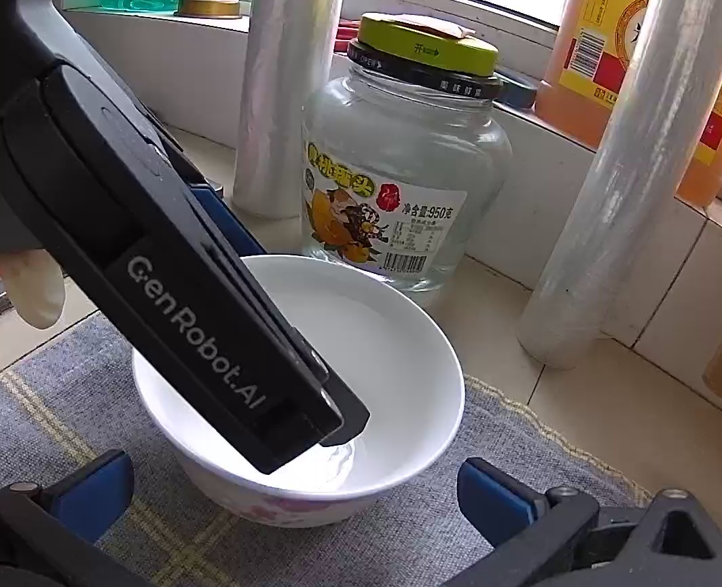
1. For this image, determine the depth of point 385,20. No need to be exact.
21 centimeters
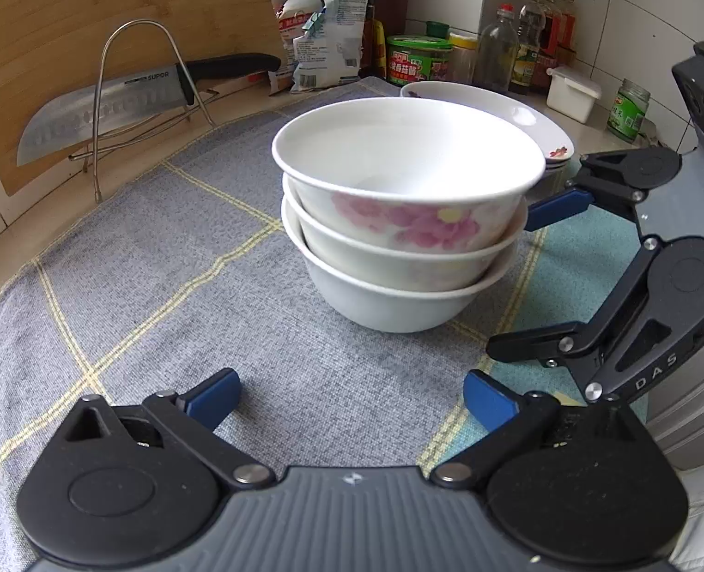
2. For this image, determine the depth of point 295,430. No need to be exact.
13 centimeters
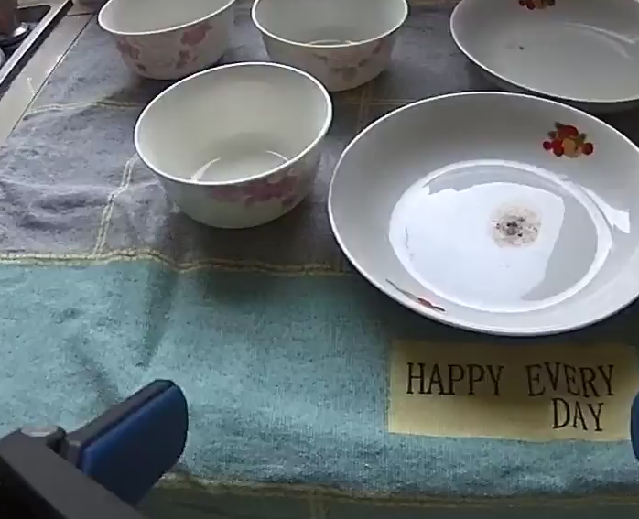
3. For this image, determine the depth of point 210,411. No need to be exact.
29 centimeters
